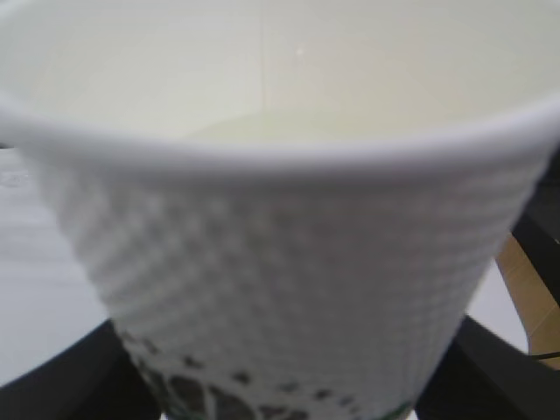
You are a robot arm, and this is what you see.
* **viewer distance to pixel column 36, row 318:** 27.8 cm
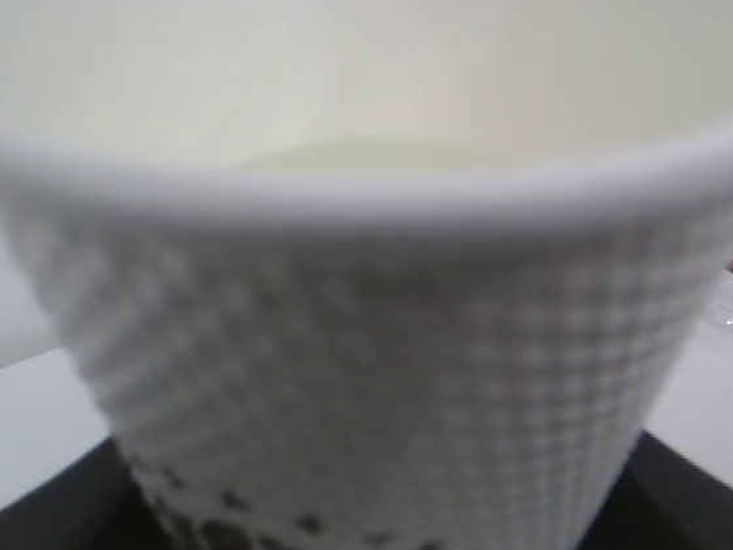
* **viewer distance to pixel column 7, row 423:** 32.1 cm
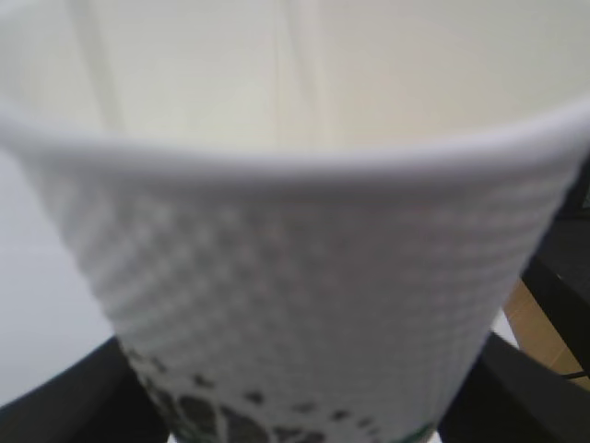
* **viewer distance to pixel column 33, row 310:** 31.5 cm
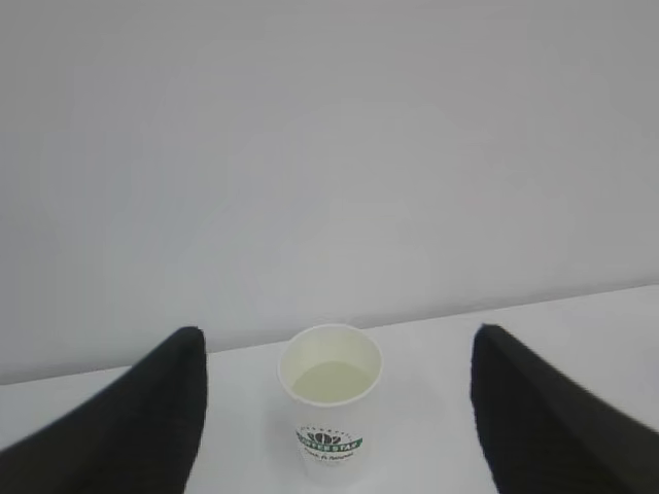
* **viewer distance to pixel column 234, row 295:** 57.3 cm
